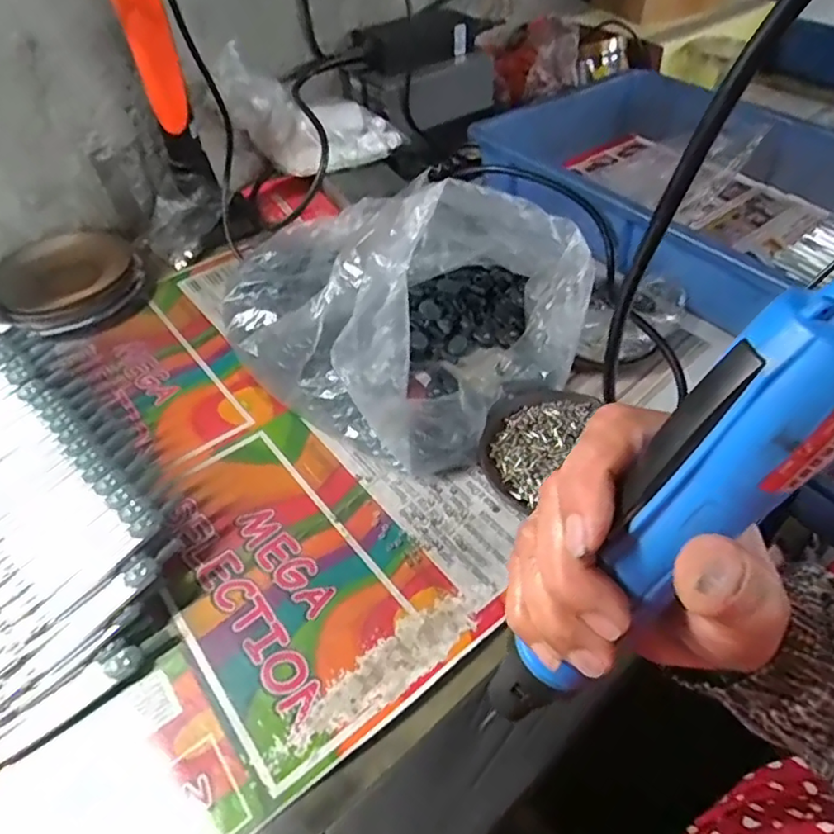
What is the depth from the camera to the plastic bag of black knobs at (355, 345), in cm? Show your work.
Edges: (223, 321), (584, 321)
Real size parallel to the image plane ≈ 27.9 cm
Apparent size = 584 − 223 = 361 px
Focal length ≈ 600 px
Depth = focal length × real size ÷ apparent size = 600 × 27.9 ÷ 361 = 46.4 cm
